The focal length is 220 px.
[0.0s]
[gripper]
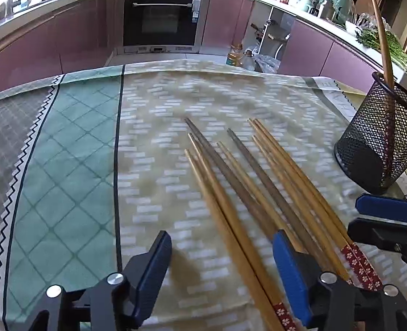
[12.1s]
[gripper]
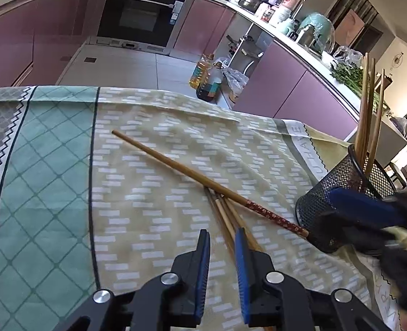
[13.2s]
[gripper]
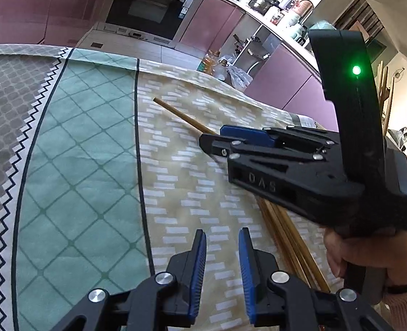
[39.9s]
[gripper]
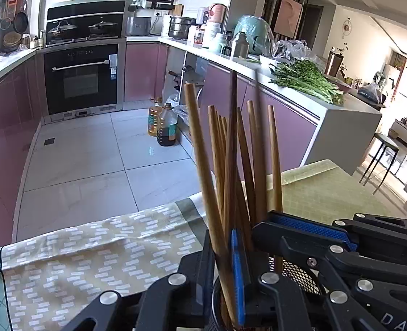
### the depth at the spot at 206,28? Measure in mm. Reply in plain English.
The spot at 206,28 sits 1534 mm from the camera.

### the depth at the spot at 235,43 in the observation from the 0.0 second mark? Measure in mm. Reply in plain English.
From where the picture was taken, the spot at 235,43 in the observation from the 0.0 second mark is about 2128 mm away.

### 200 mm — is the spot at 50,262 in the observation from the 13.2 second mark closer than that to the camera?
Yes

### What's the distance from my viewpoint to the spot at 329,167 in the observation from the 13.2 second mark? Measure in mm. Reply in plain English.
The z-distance from the camera to the spot at 329,167 in the observation from the 13.2 second mark is 116 mm.

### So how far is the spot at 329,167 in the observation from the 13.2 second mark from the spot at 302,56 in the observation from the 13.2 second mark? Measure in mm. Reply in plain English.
The distance separating the spot at 329,167 in the observation from the 13.2 second mark and the spot at 302,56 in the observation from the 13.2 second mark is roughly 1190 mm.

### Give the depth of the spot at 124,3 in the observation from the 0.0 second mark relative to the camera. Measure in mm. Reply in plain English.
The distance from the camera to the spot at 124,3 in the observation from the 0.0 second mark comes out to 1637 mm.

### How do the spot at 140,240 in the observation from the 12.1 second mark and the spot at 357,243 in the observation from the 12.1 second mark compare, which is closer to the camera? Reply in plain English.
Out of the spot at 140,240 in the observation from the 12.1 second mark and the spot at 357,243 in the observation from the 12.1 second mark, closest to the camera is the spot at 357,243 in the observation from the 12.1 second mark.

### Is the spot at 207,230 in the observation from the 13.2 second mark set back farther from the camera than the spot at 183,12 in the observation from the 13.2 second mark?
No

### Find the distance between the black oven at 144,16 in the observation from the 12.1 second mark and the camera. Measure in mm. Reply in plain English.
The distance from the camera to the black oven at 144,16 in the observation from the 12.1 second mark comes out to 1784 mm.

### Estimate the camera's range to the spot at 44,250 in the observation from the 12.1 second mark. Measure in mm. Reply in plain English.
The range from the camera to the spot at 44,250 in the observation from the 12.1 second mark is 116 mm.

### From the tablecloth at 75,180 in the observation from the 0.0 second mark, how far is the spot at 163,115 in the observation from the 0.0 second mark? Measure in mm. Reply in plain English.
From the tablecloth at 75,180 in the observation from the 0.0 second mark to the spot at 163,115 in the observation from the 0.0 second mark it is 99 mm.

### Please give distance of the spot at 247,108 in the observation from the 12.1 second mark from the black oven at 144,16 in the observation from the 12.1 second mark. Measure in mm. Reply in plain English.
A straight line from the spot at 247,108 in the observation from the 12.1 second mark to the black oven at 144,16 in the observation from the 12.1 second mark would be 1443 mm long.

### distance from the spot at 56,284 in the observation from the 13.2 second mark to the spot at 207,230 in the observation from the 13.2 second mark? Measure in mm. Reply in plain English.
A straight line from the spot at 56,284 in the observation from the 13.2 second mark to the spot at 207,230 in the observation from the 13.2 second mark would be 108 mm long.

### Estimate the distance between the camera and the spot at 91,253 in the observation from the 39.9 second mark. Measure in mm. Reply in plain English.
The spot at 91,253 in the observation from the 39.9 second mark sits 226 mm from the camera.

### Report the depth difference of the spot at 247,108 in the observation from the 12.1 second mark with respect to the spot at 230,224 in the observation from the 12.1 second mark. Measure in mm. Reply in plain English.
The spot at 247,108 in the observation from the 12.1 second mark is more remote from the camera than the spot at 230,224 in the observation from the 12.1 second mark by 1238 mm.

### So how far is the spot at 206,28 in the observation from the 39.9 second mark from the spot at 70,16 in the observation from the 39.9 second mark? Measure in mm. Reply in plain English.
The distance of the spot at 206,28 in the observation from the 39.9 second mark from the spot at 70,16 in the observation from the 39.9 second mark is about 1463 mm.

